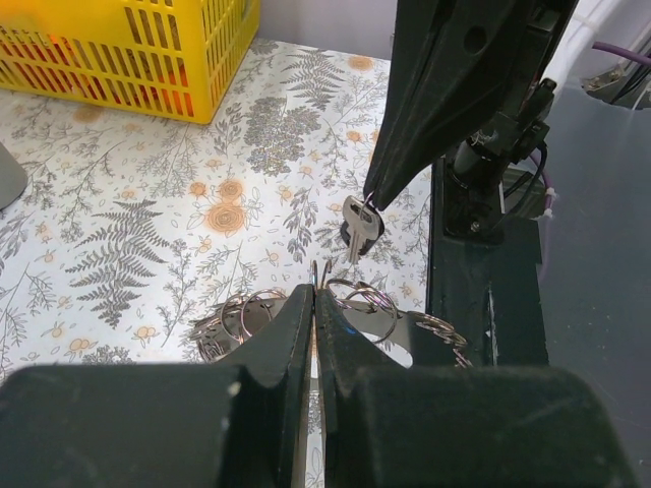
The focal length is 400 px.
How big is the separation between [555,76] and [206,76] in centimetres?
37.0

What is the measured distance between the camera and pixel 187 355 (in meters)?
0.37

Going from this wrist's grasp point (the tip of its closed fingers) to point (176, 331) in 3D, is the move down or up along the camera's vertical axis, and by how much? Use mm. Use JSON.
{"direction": "down", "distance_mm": 63}

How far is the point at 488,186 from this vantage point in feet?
1.62

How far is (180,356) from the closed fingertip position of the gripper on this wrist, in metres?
0.27

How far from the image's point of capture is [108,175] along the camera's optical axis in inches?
18.96

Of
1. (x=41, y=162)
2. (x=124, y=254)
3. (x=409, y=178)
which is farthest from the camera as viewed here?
(x=41, y=162)

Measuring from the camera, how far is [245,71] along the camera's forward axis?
611mm

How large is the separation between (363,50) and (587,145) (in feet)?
1.27

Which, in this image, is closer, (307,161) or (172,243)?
(172,243)

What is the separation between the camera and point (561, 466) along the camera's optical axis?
2.9 cm

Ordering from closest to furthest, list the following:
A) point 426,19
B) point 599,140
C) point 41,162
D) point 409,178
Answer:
1. point 426,19
2. point 409,178
3. point 41,162
4. point 599,140

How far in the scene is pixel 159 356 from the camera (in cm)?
36.9

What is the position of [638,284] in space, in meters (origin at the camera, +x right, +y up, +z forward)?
(0.367, -0.042, 0.451)

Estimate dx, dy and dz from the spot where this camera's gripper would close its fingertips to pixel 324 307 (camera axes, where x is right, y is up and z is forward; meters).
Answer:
(0.004, 0.000, -0.032)

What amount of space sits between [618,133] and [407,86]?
0.60 meters

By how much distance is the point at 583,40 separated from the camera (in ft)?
1.17

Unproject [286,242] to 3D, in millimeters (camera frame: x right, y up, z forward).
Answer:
(-35, 6, 447)

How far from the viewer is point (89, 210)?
451 millimetres

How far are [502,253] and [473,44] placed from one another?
0.36m

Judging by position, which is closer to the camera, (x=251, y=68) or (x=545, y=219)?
(x=545, y=219)

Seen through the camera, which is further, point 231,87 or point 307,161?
point 231,87

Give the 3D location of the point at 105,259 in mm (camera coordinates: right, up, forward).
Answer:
(-224, -13, 419)

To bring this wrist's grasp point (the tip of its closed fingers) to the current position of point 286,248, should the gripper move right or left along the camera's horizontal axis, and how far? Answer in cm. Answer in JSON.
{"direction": "left", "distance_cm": 3.3}

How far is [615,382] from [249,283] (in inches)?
14.84

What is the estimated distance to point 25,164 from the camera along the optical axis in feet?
1.58

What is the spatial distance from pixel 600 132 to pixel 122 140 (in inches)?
26.92
